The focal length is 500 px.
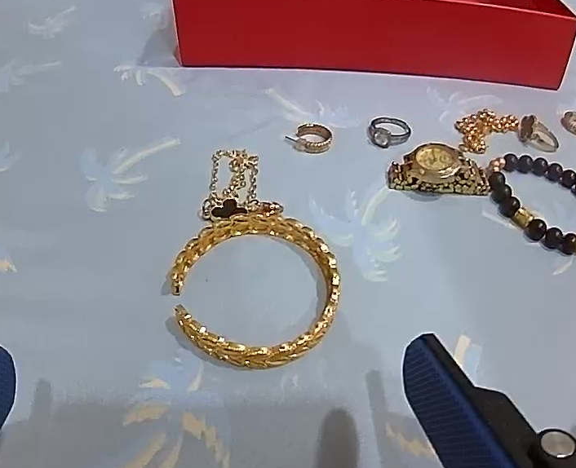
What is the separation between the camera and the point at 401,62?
26.9 cm

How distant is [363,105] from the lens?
251 mm

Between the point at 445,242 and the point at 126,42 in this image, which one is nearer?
the point at 445,242

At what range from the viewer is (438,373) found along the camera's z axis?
0.336 ft

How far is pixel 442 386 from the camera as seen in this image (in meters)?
0.100

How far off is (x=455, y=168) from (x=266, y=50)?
13.0cm

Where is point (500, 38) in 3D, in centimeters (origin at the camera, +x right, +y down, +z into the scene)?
(12.6, -10.7, 25.4)

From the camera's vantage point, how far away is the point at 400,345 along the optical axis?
0.156 meters

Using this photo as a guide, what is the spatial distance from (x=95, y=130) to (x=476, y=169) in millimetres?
179

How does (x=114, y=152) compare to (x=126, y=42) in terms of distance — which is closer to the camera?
(x=114, y=152)

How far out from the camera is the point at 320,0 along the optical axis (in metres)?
0.243

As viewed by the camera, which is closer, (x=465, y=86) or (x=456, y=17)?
(x=456, y=17)

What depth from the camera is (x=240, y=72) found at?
0.887ft

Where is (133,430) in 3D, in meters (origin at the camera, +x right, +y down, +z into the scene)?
(-0.042, 0.057, 0.132)

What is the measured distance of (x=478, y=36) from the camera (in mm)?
254

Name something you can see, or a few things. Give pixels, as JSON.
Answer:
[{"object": "thin gold chain", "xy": [233, 178]}, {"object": "open gold bangle", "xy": [255, 293]}]

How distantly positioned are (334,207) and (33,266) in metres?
0.118

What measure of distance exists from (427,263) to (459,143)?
0.270ft
